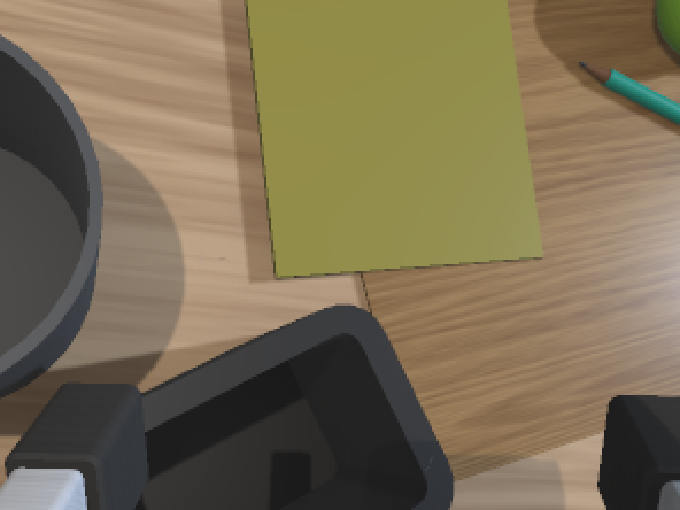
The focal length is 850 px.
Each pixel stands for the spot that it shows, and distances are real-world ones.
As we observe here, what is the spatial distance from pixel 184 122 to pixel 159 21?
3.8cm

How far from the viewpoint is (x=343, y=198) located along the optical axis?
1.037 ft

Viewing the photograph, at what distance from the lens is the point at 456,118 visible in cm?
33.6

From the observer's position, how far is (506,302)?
333 mm

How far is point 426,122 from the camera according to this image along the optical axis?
1.087ft

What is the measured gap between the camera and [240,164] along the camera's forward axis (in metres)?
0.314

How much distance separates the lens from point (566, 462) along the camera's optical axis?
1.085 feet

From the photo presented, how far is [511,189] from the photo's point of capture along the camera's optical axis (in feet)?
1.107

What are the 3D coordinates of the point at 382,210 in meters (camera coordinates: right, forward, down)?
(0.016, 0.320, -0.017)

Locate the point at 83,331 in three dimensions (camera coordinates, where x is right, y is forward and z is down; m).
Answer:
(-0.085, 0.288, 0.026)

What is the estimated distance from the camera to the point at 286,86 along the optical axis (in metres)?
0.317
